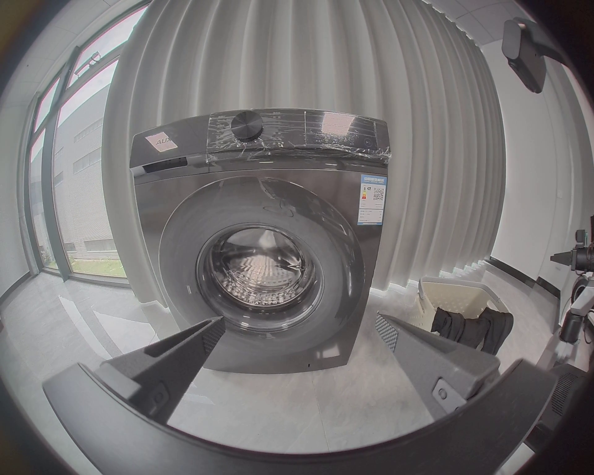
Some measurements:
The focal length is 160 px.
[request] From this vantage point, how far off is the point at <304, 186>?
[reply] 12.0 in.
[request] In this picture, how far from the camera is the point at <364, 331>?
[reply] 28.4 in.
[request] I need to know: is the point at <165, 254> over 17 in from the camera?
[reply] No.
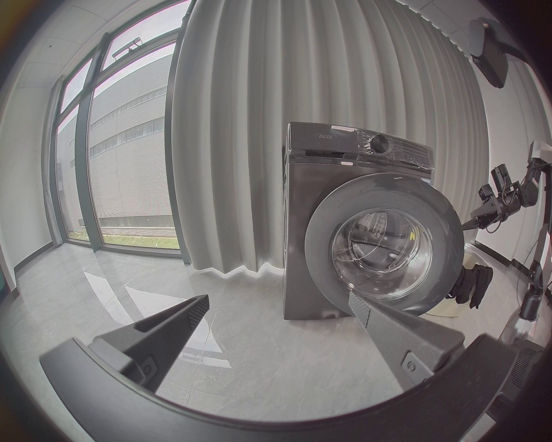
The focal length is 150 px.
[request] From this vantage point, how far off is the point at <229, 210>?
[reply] 35.3 in.
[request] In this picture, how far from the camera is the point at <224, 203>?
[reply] 34.0 in.
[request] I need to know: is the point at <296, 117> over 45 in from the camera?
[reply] No.
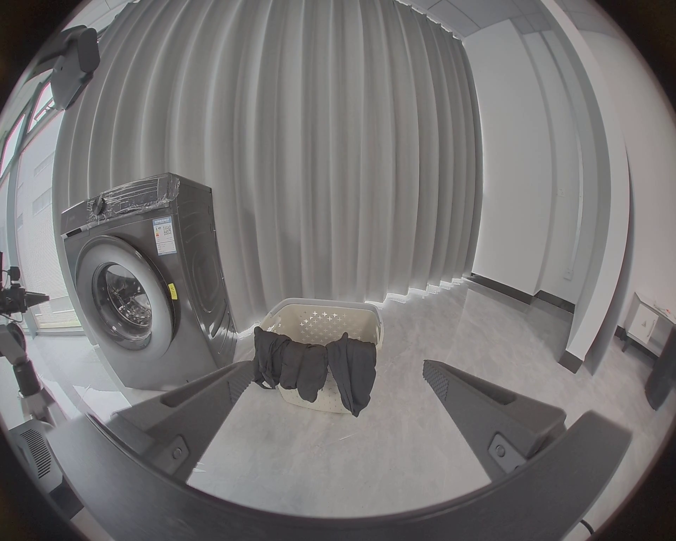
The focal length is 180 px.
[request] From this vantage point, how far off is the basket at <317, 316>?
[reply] 28.4 in.
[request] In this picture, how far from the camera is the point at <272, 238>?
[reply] 38.8 in.
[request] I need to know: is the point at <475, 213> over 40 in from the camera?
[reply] Yes.
